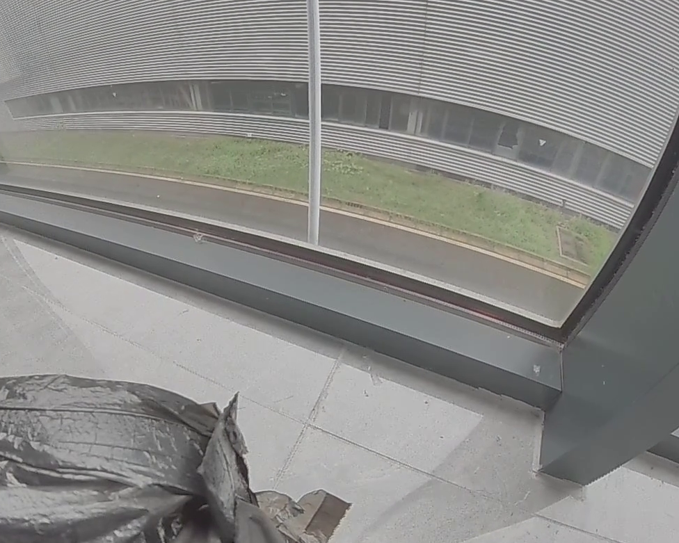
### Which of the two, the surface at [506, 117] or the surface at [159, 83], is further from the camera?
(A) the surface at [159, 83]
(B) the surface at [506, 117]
(A)

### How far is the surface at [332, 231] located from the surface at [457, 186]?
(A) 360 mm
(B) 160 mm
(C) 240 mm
(B)

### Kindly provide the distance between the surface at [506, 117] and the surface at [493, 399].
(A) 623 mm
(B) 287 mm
(B)

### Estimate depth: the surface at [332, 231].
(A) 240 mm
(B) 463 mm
(B)

